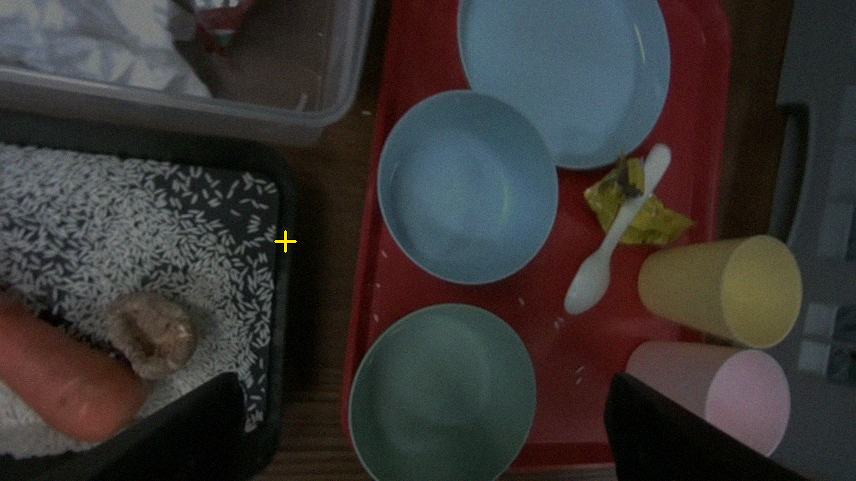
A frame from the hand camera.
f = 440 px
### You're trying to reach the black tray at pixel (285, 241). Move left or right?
Left.

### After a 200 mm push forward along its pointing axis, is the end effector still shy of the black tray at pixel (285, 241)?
No.

